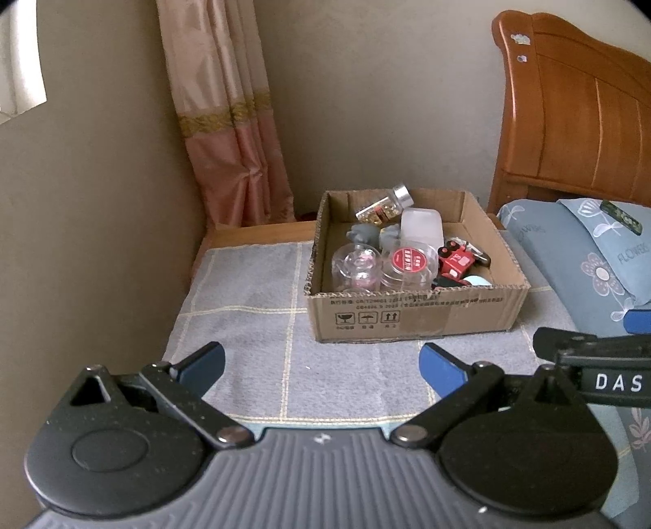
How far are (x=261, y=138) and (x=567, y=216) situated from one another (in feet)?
3.050

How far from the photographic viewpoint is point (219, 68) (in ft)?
1.701

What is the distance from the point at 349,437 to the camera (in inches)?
2.33

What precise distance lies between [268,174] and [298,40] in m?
0.455

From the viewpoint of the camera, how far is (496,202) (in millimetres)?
840

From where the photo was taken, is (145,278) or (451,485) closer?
(451,485)

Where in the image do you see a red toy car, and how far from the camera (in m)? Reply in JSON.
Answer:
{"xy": [458, 261], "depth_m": 0.371}

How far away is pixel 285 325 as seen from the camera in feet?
1.230

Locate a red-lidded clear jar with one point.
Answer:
[407, 265]

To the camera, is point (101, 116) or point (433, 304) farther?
point (101, 116)

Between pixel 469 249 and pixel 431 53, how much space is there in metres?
0.729

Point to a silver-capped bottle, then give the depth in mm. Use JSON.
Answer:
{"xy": [385, 208], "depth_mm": 460}

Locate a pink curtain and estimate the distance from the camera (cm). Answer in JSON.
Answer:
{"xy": [228, 122], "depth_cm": 61.2}

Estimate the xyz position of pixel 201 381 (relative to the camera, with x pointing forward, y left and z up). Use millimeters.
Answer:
(107, 48, -43)

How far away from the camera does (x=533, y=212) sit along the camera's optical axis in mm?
715

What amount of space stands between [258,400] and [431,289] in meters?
0.235

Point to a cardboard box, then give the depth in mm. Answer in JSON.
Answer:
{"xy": [415, 313], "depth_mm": 310}

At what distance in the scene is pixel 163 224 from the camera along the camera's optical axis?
64.4 centimetres

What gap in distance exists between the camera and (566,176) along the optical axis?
693 mm

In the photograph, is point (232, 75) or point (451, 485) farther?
point (232, 75)

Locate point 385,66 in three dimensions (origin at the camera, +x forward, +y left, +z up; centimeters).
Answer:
(76.7, -19.6, 64.2)

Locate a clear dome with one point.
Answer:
(354,265)

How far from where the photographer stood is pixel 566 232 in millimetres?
637
